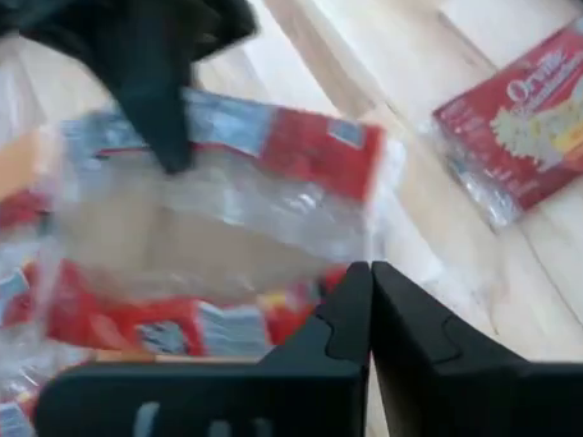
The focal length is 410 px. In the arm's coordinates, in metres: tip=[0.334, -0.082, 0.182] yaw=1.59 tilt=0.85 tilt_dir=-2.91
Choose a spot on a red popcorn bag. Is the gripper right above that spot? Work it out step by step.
Red popcorn bag: pixel (535, 128)
Going straight down, the gripper lands at: (412, 359)
Gap right in the picture ≈ 0.107 m
Gap up in the picture ≈ 0.162 m
Picture right, in the arm's axes = (cos(yaw), sin(yaw)) = (cos(1.59), sin(1.59)) = (-0.019, 1.000)
Picture up, in the arm's axes = (-sin(yaw), cos(yaw)) = (-1.000, -0.019)
Move = gap right * picture right + gap up * picture up = 0.107 * (-0.019, 1.000) + 0.162 * (-1.000, -0.019) = (-0.164, 0.104) m
Goal = tip + move = (0.334, -0.082) + (-0.164, 0.104) = (0.170, 0.022) m
Distance to move = sqrt((-0.164)^2 + 0.104^2) = 0.194 m
Lined up (within 0.02 m)? 0.194 >= 0.02, so no
